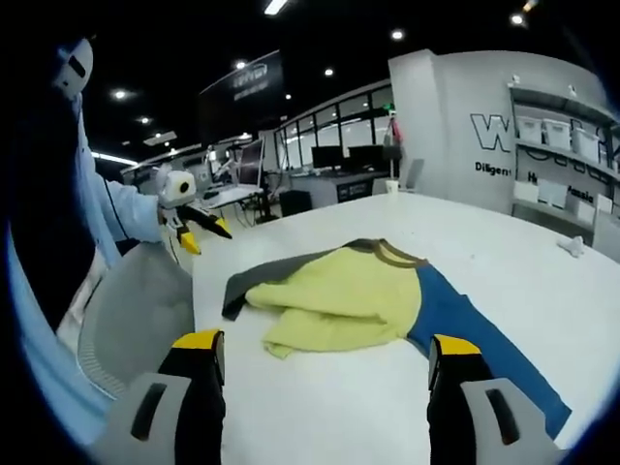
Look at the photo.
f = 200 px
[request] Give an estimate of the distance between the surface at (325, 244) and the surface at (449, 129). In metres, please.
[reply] I get 2.596 m.
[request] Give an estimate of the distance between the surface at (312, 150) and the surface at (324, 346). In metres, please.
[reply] I get 3.025 m.
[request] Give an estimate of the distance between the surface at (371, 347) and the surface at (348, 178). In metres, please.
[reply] I get 2.376 m.
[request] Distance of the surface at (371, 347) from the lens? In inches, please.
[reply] The depth is 9.6 in.
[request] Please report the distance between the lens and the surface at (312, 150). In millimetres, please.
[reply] Around 2855 mm.
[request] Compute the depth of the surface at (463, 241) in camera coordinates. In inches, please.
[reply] Close to 19.4 in.
